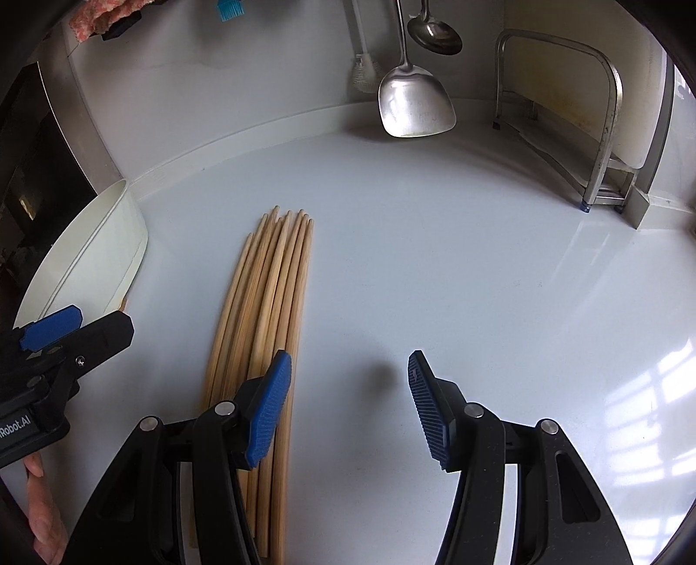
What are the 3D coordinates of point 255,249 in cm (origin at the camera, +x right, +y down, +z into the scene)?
(-7.5, -3.7, 20.2)

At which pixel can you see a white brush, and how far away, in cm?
[364,74], 26.7 cm

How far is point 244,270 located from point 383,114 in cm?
23.9

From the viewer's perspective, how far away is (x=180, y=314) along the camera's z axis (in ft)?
0.595

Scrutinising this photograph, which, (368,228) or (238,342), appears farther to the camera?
(368,228)

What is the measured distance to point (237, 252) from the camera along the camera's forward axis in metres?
0.211

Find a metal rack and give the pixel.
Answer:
[564,116]

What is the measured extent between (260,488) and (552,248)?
24.7 centimetres

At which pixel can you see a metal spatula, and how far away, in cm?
[413, 100], 24.5 cm

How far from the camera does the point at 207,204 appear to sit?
0.917 ft

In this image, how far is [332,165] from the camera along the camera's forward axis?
274 millimetres

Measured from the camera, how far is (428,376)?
0.315 feet

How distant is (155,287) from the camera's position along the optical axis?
0.680 feet

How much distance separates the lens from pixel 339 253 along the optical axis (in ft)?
0.621

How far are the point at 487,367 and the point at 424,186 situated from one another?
0.563 ft

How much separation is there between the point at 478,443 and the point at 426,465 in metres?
0.056

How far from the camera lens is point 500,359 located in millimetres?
125

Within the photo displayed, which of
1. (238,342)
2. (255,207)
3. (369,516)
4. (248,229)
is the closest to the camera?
(369,516)

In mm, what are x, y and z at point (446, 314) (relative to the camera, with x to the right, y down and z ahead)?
(56, 11, 147)

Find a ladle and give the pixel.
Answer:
(434,34)

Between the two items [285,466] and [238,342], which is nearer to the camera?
[285,466]
